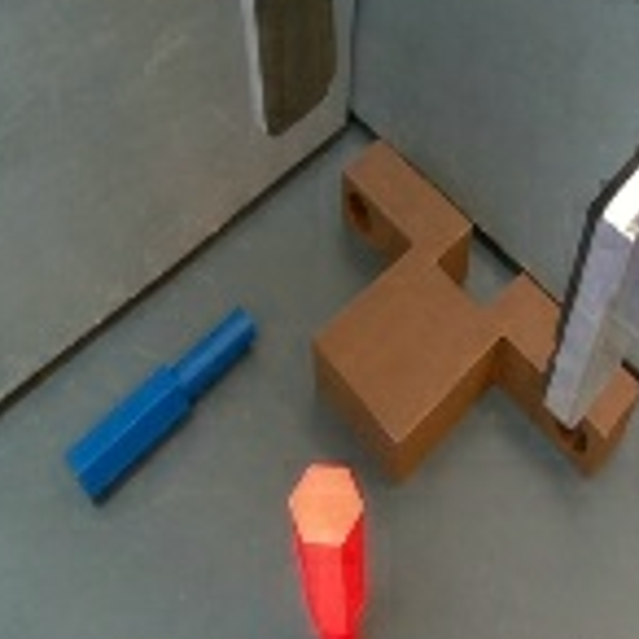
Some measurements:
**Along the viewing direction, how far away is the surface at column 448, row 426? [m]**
~0.330 m

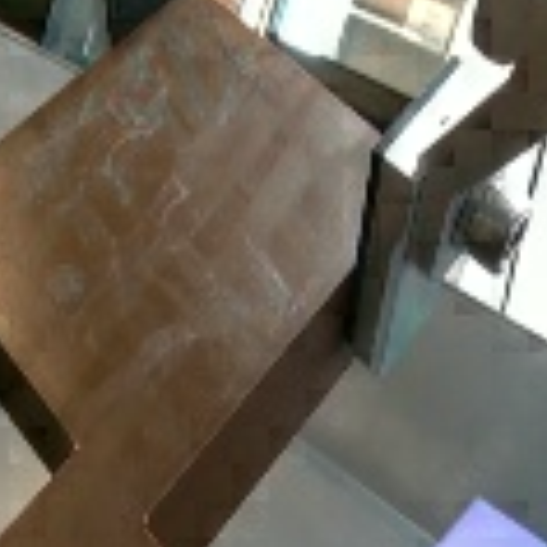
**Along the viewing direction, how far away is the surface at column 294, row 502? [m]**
~0.502 m

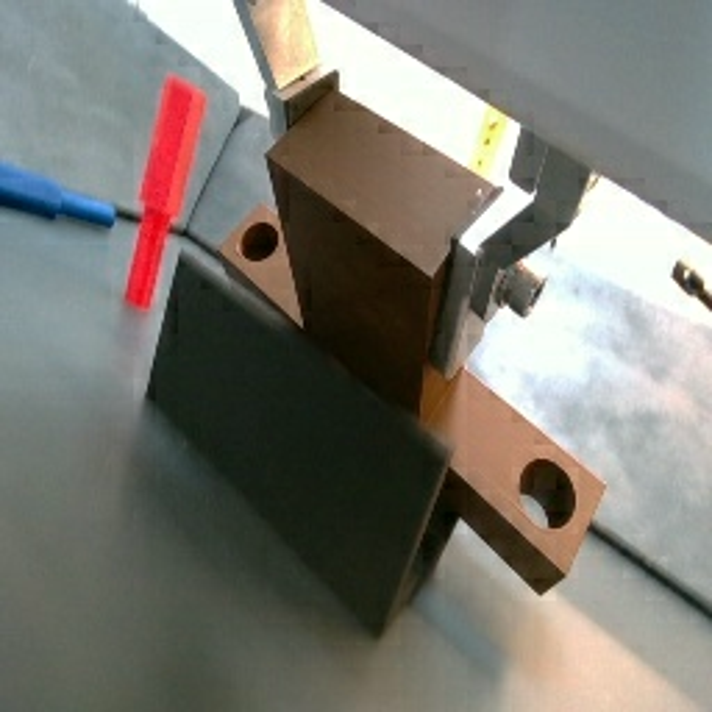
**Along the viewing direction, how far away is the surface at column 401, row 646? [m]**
~0.130 m

